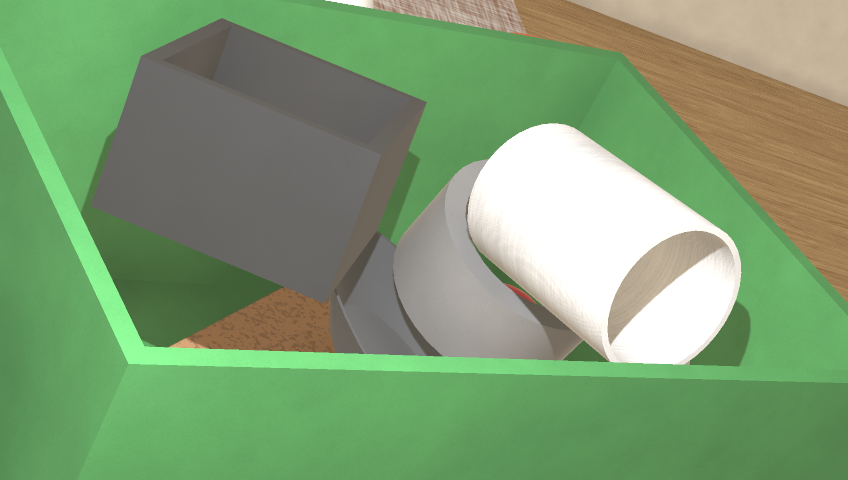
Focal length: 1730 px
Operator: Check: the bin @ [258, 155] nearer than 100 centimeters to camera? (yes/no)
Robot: yes
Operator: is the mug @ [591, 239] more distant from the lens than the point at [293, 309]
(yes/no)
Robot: no
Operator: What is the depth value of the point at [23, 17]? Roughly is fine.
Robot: about 73 centimeters
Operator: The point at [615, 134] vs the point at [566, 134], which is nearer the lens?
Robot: the point at [566, 134]
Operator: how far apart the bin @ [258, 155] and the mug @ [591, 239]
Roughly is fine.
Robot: about 14 centimeters
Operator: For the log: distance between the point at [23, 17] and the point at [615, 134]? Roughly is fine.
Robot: about 32 centimeters
